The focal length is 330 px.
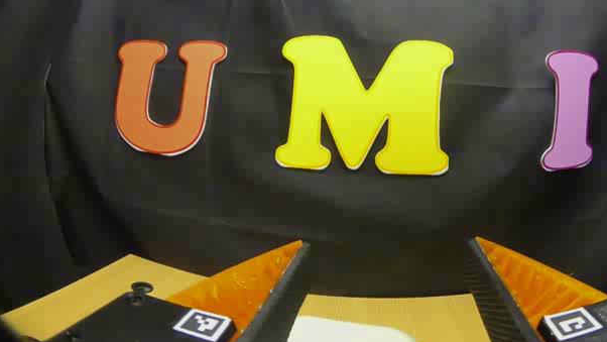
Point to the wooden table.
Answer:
(87,296)

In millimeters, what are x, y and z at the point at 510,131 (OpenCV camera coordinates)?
(415, -78, 549)

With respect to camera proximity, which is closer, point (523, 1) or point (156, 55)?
point (523, 1)

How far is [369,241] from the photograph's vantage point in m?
0.648

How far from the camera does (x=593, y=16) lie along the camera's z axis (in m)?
0.433

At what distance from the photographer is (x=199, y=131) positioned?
2.173ft

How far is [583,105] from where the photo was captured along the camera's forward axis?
49.8cm

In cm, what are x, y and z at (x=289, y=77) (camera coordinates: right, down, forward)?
(-3.2, -20.2, 60.2)

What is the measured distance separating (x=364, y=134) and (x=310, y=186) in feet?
0.517

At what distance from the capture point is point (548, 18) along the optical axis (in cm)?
47.1

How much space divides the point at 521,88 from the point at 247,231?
0.676m

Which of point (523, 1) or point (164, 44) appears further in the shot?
point (164, 44)

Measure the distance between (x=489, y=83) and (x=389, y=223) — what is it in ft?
1.258

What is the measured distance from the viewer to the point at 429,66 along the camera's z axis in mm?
548

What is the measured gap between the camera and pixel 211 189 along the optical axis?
684 millimetres

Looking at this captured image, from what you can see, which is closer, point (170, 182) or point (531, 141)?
point (531, 141)

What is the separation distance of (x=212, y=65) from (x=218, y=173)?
25.1 cm

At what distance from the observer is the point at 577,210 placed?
554 millimetres
